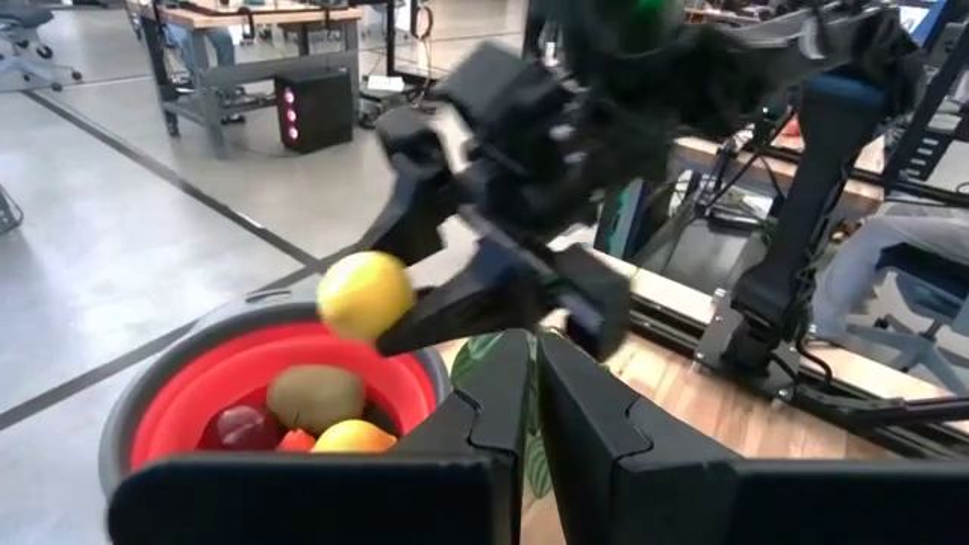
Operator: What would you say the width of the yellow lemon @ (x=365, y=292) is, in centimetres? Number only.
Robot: 4.4
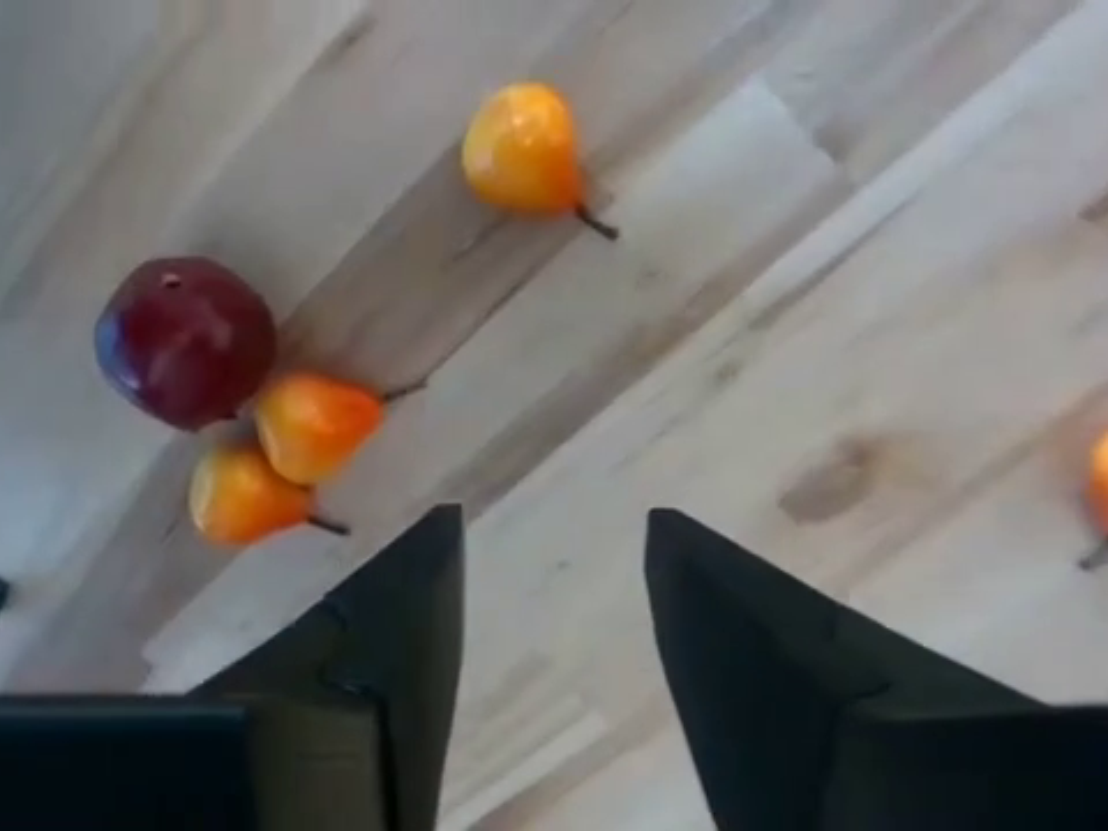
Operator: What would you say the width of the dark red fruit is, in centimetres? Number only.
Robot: 4.4
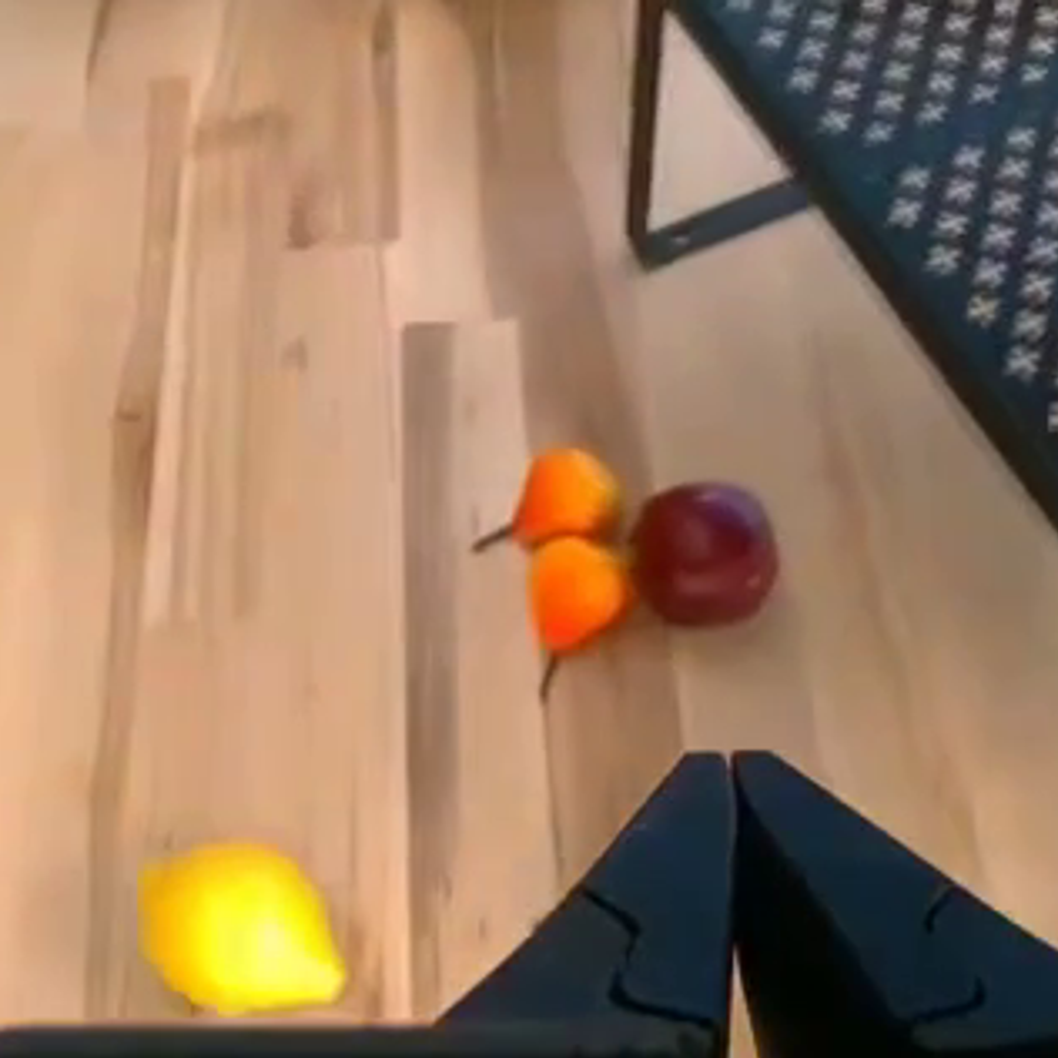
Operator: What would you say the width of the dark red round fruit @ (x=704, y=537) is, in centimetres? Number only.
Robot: 4.4
